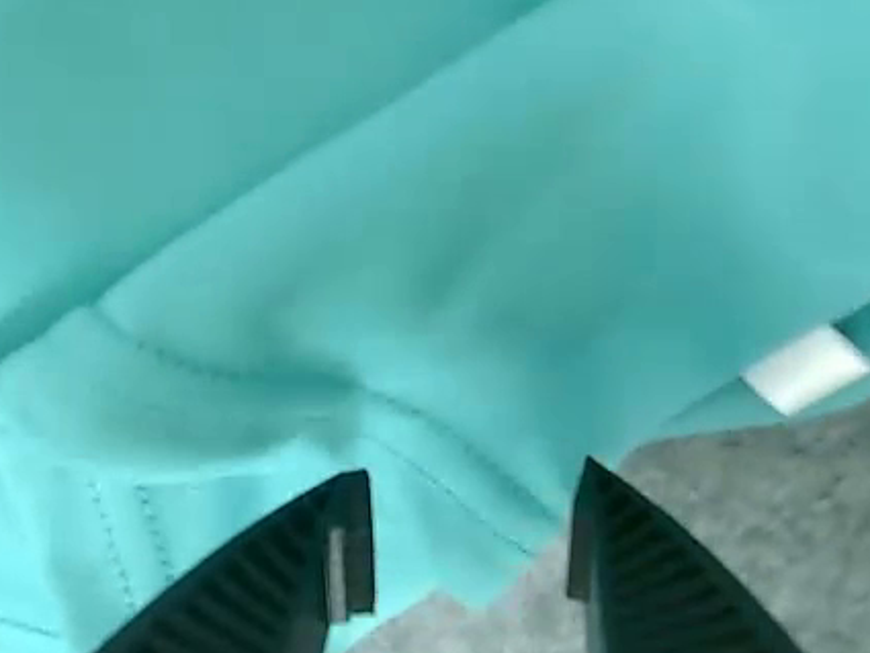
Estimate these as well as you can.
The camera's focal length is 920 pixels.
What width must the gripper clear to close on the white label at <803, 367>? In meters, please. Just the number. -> 0.014
